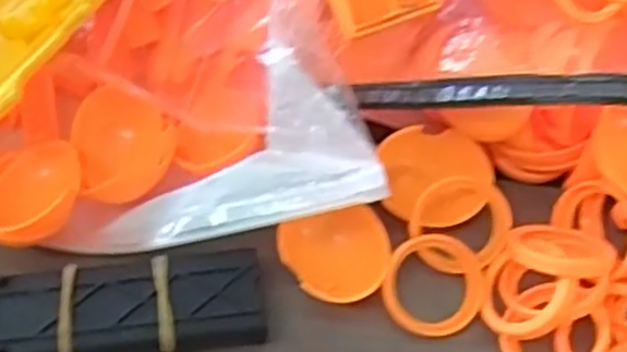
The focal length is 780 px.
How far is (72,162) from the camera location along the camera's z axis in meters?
0.284

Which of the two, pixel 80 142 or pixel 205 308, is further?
pixel 80 142

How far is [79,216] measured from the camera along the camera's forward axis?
29.2 centimetres

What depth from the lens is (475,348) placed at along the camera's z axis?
278 mm

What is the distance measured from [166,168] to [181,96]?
0.034 metres

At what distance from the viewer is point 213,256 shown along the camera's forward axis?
0.897ft

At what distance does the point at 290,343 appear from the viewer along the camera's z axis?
11.01 inches

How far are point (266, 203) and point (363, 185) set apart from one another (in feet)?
0.109

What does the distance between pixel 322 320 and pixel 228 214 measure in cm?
5.4

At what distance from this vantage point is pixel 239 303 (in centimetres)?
26.5

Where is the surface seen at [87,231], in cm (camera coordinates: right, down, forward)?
(-8.6, 2.1, 29.4)

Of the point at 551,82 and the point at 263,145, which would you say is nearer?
the point at 551,82

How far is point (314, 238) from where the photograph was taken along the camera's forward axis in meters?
0.283

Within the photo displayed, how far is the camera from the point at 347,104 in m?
0.254

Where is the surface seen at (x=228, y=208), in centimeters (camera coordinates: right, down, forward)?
(-2.9, 1.1, 26.6)

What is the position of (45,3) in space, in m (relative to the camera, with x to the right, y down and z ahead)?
(-0.100, -0.064, 0.288)

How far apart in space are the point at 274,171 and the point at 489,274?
8.5 centimetres

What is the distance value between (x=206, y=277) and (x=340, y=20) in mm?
99

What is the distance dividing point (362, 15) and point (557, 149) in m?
0.084

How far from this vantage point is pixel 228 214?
0.870 ft
